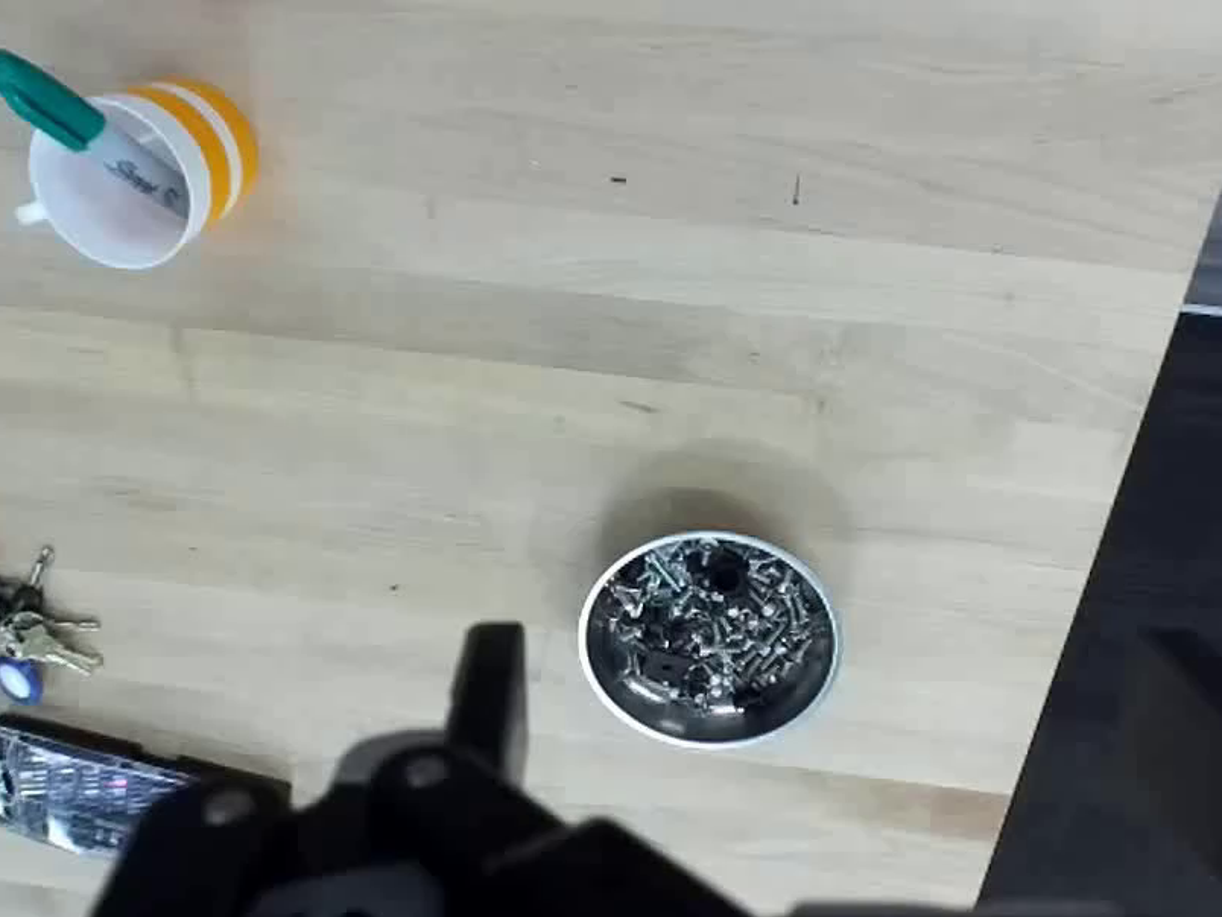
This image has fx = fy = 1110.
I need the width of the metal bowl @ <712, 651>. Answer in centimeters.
14.8
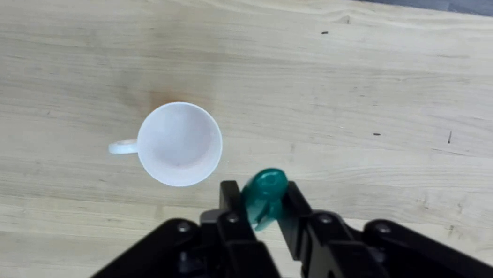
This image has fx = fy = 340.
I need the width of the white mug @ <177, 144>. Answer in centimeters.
7.8
